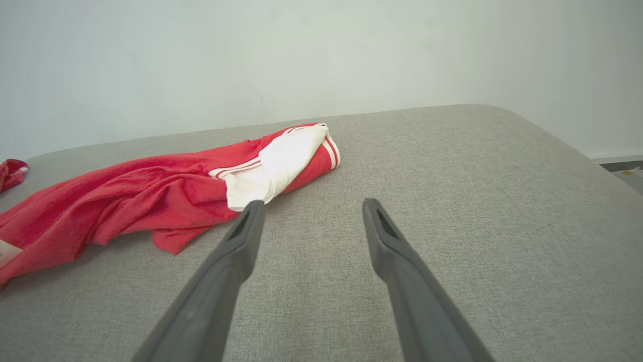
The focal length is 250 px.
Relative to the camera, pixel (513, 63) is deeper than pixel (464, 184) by 311 mm.
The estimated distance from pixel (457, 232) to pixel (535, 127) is 292 mm.
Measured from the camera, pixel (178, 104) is 630 mm away.
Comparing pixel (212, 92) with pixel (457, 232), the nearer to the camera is pixel (457, 232).
